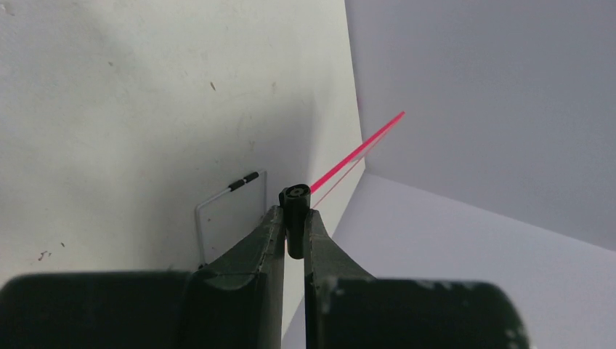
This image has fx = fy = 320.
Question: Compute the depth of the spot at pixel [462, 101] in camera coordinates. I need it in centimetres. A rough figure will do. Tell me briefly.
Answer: The spot at pixel [462, 101] sits about 68 cm away.

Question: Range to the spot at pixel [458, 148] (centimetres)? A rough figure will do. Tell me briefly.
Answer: Maybe 80 cm.

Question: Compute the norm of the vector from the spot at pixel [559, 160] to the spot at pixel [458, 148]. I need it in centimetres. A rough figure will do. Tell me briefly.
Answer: Around 21 cm.

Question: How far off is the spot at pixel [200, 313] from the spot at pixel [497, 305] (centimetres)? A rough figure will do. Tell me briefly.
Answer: Best guess: 3 cm.

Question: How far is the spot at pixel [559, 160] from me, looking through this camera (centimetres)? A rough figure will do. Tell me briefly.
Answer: About 68 cm.

